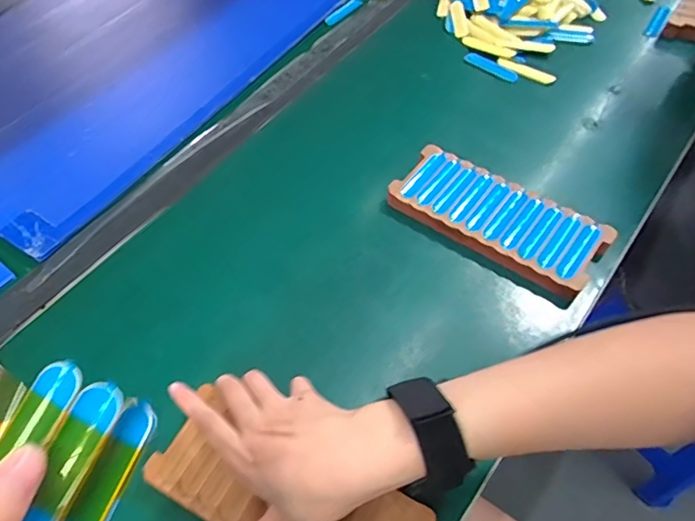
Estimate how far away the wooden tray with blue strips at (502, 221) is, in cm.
43.4
